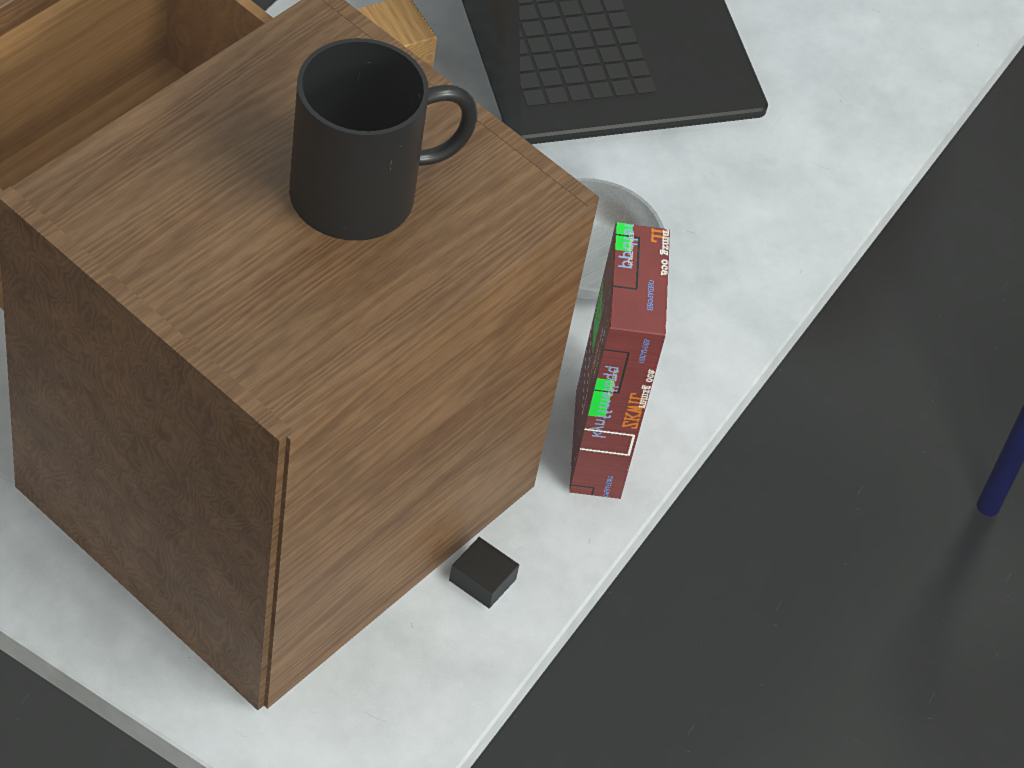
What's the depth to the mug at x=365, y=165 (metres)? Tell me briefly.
The camera depth at the mug at x=365, y=165 is 1.50 m.
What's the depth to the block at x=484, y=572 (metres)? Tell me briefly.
The camera depth at the block at x=484, y=572 is 1.77 m.
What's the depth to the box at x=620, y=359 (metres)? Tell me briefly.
The camera depth at the box at x=620, y=359 is 1.72 m.
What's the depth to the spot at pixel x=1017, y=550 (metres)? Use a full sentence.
The camera depth at the spot at pixel x=1017, y=550 is 2.94 m.
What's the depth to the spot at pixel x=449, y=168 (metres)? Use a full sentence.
The camera depth at the spot at pixel x=449, y=168 is 1.60 m.
